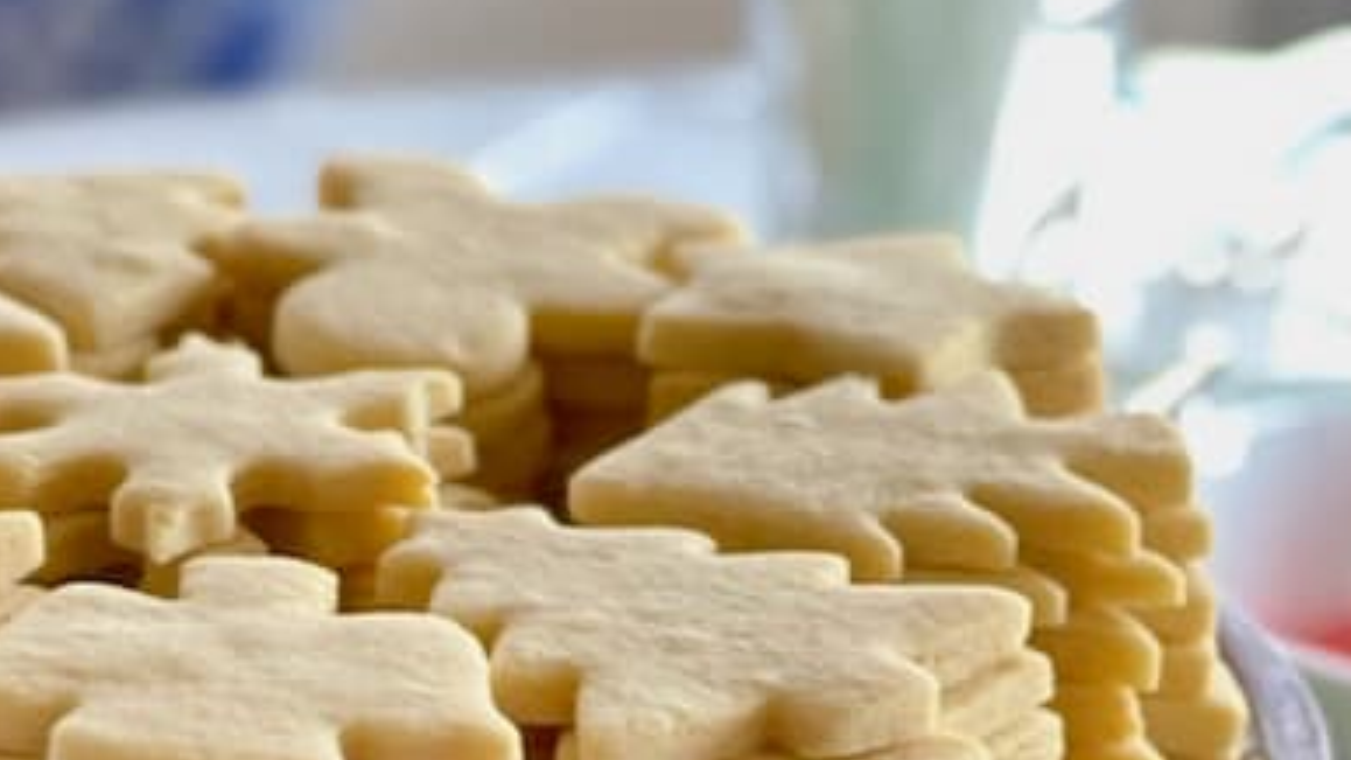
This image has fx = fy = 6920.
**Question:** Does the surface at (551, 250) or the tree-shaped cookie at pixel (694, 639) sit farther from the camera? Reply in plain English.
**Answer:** Farther: the surface at (551, 250)

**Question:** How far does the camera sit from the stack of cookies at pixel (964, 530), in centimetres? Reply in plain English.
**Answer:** 93.5 cm.

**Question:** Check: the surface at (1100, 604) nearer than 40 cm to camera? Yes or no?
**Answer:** no

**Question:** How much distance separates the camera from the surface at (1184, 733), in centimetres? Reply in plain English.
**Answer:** 96.1 cm from the camera.

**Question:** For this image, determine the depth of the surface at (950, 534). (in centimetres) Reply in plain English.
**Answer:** The depth is 93.7 cm.

